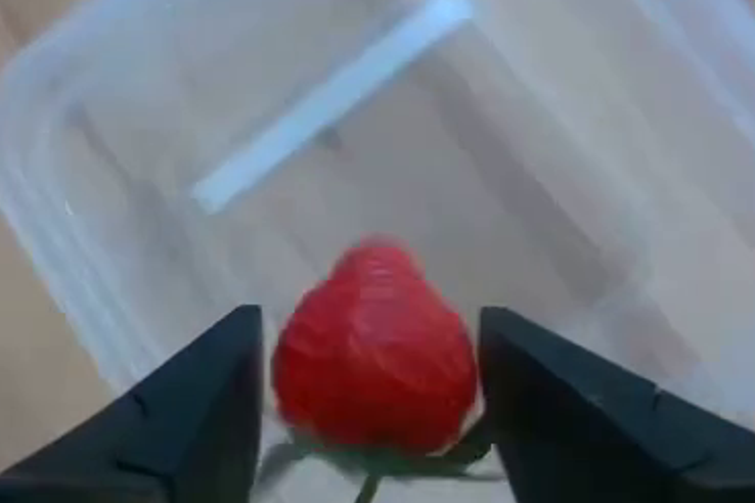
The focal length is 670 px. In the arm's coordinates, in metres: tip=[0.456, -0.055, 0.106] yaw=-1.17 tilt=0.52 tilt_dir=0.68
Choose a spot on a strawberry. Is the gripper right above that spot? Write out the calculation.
Strawberry: at (375, 352)
Going straight down, the gripper lands at: (389, 338)
Gap right in the picture ≈ -0.001 m
Gap up in the picture ≈ -0.002 m
Picture right, in the arm's axes = (cos(yaw), sin(yaw)) = (cos(-1.17), sin(-1.17)) = (0.390, -0.921)
Picture up, in the arm's axes = (-sin(yaw), cos(yaw)) = (0.921, 0.390)
Move = gap right × picture right + gap up × picture up = -0.001 × (0.390, -0.921) + (-0.002) × (0.921, 0.390) = (-0.002, 0.000) m
New position = tip + move = (0.456, -0.055) + (-0.002, 0.000) = (0.454, -0.055) m
Length of the move = √((-0.002)² + 0.000²) = 0.002 m
Lined up (within 0.02 m)? 0.002 < 0.02, so yes
